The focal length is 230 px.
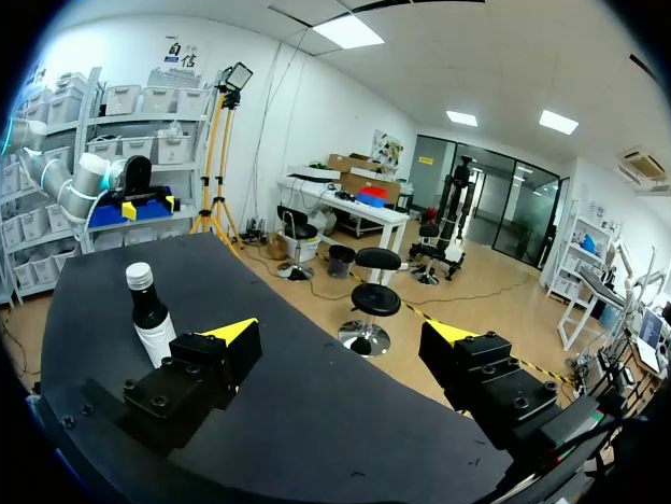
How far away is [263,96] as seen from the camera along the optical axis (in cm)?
202.9

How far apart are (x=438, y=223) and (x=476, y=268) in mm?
1070

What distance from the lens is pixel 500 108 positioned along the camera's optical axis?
2.126 meters

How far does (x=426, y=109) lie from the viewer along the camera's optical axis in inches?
134.74

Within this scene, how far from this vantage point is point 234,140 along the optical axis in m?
2.042

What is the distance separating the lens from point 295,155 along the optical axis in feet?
8.873

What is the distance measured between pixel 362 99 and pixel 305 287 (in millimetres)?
3071

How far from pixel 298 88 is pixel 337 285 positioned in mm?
2399

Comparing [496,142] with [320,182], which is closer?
[320,182]

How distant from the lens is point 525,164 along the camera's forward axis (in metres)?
3.247

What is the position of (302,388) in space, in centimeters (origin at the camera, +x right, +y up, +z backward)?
(-5.5, -22.3, -32.2)

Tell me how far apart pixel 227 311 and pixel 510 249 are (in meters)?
5.368

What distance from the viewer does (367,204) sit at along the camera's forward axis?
2054 millimetres

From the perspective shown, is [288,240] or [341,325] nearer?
[341,325]

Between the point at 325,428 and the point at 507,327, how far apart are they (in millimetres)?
2331

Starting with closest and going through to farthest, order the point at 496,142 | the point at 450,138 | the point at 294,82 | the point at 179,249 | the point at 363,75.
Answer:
the point at 179,249 < the point at 294,82 < the point at 363,75 < the point at 496,142 < the point at 450,138

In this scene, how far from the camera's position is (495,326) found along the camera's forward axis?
172.6 centimetres

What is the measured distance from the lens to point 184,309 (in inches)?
16.75

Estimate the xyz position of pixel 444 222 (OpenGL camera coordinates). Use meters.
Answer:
(1.393, 0.375, -2.646)

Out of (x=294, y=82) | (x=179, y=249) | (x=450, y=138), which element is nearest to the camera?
(x=179, y=249)

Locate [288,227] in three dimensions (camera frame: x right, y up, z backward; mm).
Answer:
(-390, 201, -1854)

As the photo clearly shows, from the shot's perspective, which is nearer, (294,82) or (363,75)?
(294,82)

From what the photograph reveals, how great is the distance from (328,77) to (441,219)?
8.254 ft
